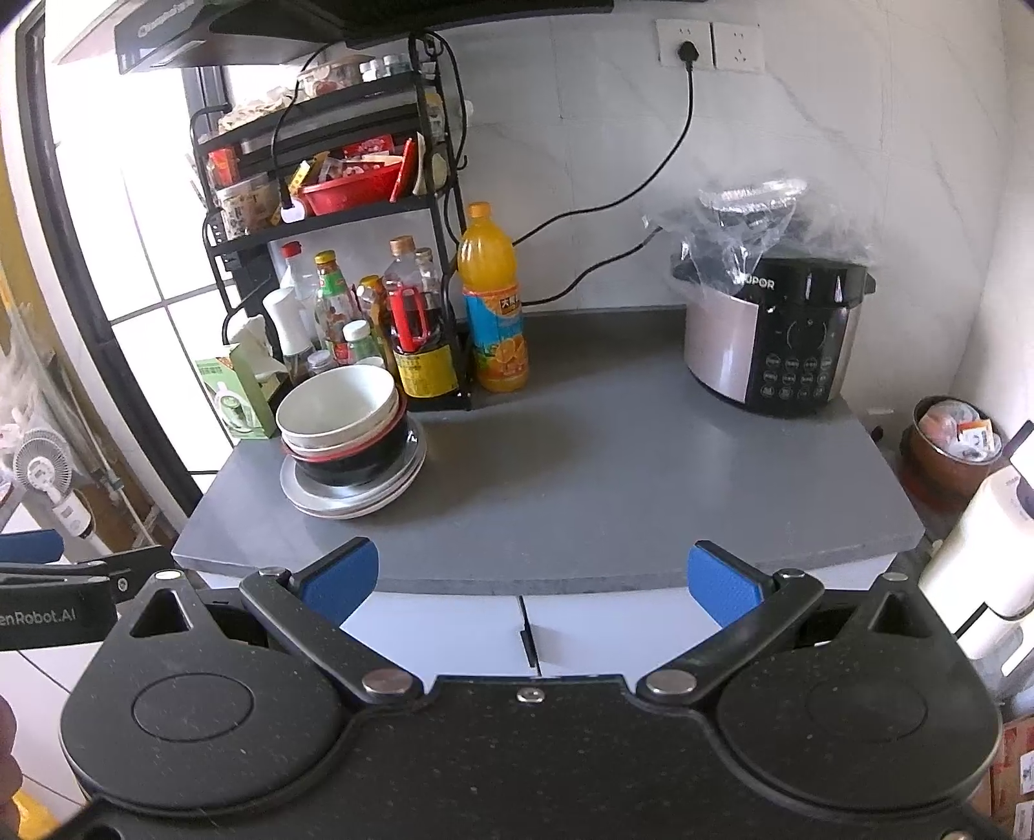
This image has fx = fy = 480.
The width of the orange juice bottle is 7.5 cm.
